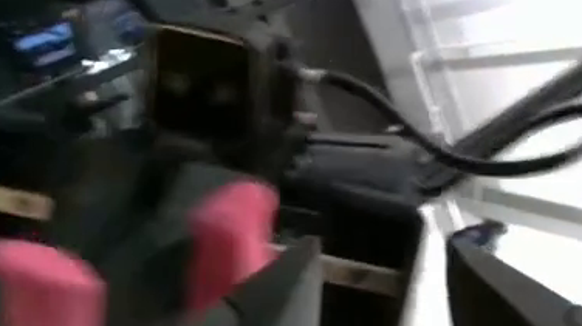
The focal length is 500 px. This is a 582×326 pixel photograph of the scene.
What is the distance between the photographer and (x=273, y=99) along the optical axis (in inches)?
7.83

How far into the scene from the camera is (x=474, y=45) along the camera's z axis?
247.4cm

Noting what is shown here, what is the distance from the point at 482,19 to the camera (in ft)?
7.657

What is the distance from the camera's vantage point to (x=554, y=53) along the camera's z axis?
81.37 inches

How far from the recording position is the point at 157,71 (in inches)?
7.57

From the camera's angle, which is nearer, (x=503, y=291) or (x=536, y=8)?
(x=503, y=291)

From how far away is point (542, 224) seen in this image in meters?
2.680

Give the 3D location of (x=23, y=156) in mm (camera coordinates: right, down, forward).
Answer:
(-96, -2, 190)

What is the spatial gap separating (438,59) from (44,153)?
2.771 m

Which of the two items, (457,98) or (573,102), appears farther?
(457,98)

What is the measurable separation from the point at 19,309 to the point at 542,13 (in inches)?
90.95

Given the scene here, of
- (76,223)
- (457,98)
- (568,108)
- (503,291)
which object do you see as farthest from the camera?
(457,98)

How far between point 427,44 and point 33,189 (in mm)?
2801

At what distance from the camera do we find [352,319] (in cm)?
18.3

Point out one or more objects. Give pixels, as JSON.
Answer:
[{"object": "handles", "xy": [229, 237]}]

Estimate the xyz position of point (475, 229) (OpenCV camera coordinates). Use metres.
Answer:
(1.140, 0.409, 2.984)

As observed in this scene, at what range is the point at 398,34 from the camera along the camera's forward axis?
2.937 m

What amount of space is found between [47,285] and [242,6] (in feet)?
10.222
